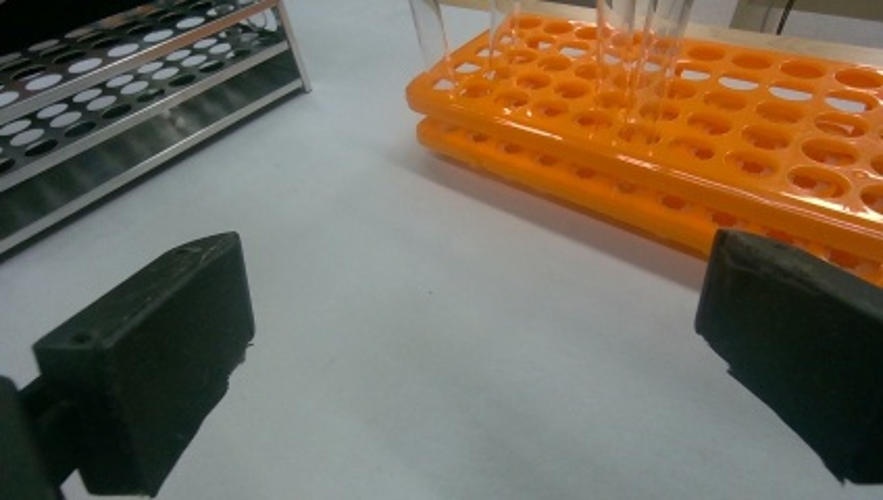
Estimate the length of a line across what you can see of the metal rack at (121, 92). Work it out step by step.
Actual span ≈ 10.8 cm
Opposite edges: (88, 27), (160, 163)
Apparent span = √((160 − 88)² + (163 − 27)²) = 154 px
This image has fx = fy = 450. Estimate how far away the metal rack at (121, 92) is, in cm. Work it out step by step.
Distance from the camera = focal length × actual span ÷ apparent span = 450 × 10.8 ÷ 154 = 31.6 cm
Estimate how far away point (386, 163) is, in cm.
29.2
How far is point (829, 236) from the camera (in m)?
0.162
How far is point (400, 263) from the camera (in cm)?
23.0
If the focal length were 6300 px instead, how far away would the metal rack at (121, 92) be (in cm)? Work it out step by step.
Distance from the camera = focal length × actual span ÷ apparent span = 6300 × 10.8 ÷ 154 = 441.8 cm
